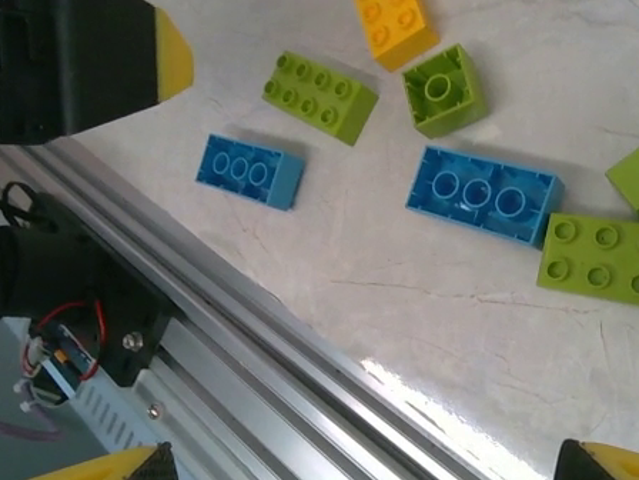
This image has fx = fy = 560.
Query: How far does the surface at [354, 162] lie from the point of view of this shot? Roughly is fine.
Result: 12 inches.
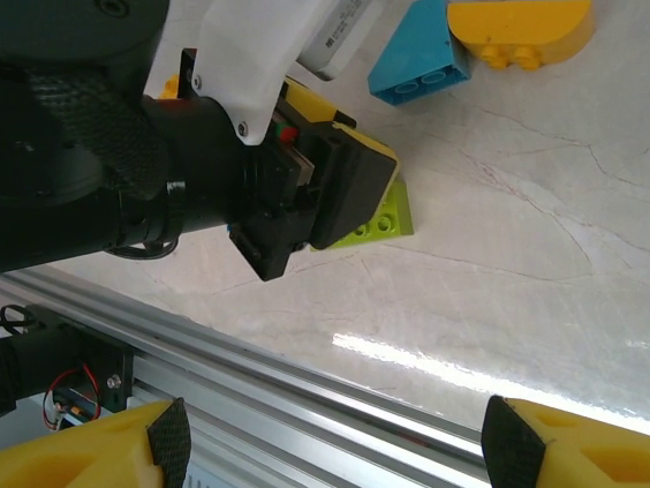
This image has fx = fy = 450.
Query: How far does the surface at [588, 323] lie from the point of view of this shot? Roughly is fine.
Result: 9 inches.
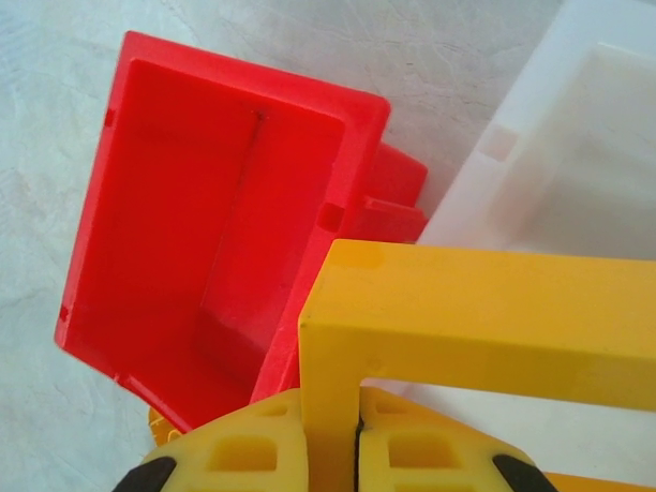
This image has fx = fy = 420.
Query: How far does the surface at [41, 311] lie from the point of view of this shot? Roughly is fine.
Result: 14 inches.
